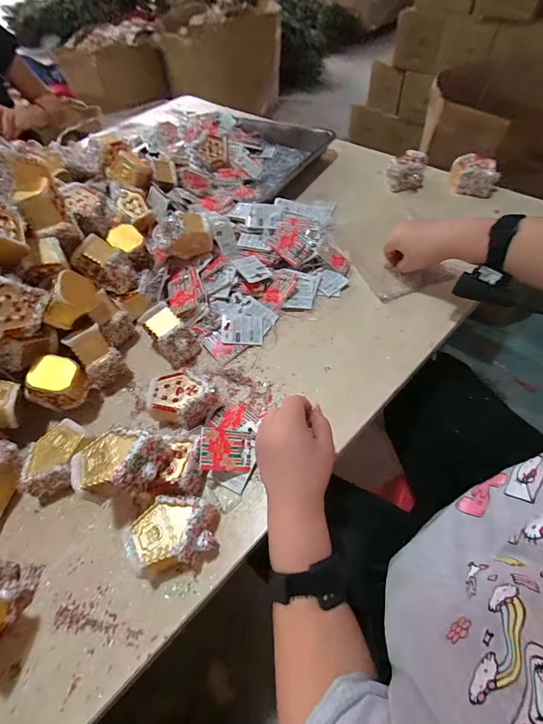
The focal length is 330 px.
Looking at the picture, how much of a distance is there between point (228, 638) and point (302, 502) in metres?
0.749

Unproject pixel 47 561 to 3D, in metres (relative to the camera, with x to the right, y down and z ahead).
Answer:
(-0.234, 0.209, 0.345)

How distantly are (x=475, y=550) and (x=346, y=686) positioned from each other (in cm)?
14.2

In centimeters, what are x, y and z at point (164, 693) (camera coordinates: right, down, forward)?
(-22.5, 70.1, 69.9)

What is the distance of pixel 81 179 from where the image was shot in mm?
620

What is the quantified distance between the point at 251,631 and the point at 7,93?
1580mm

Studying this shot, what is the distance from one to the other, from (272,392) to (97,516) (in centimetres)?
24.4

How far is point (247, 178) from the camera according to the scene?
0.728 meters

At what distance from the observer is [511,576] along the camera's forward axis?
205mm

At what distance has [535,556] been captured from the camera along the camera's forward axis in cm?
22.4

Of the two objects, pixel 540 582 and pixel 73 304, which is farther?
pixel 73 304

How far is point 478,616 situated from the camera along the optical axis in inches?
7.76

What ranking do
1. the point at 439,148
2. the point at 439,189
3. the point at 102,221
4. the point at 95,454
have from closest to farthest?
the point at 95,454, the point at 102,221, the point at 439,189, the point at 439,148

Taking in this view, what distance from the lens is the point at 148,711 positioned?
668 mm

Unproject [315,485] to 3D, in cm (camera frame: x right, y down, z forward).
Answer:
(4.3, 12.2, 32.7)

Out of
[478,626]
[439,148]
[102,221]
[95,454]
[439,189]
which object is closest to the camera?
[478,626]

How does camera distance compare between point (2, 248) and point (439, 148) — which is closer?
point (2, 248)

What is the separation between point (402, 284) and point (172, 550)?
46.8 centimetres

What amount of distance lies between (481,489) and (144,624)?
345 mm

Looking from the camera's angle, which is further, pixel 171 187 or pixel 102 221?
pixel 171 187

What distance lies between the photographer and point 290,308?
0.509 meters

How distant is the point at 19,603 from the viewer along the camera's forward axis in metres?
0.320

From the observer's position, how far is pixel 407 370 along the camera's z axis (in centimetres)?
44.2
